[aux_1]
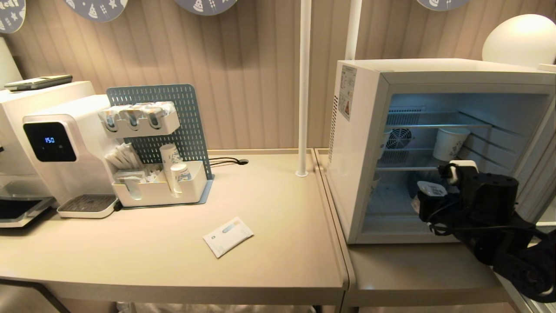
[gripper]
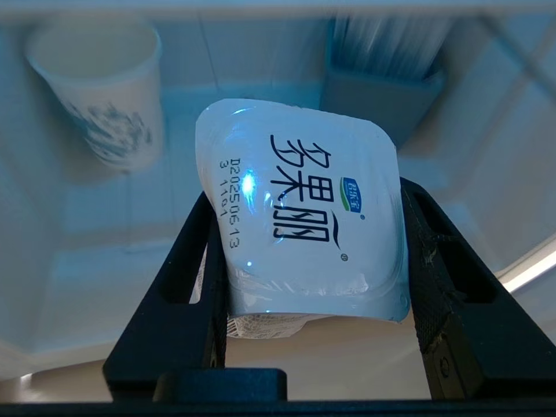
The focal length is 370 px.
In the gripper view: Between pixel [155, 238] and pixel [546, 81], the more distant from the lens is pixel [155, 238].
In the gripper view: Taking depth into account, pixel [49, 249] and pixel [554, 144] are 306 millimeters apart.
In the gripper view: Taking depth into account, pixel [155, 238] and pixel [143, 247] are 11 millimeters apart.
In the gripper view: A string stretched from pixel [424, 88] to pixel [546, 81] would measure 72 millimeters.
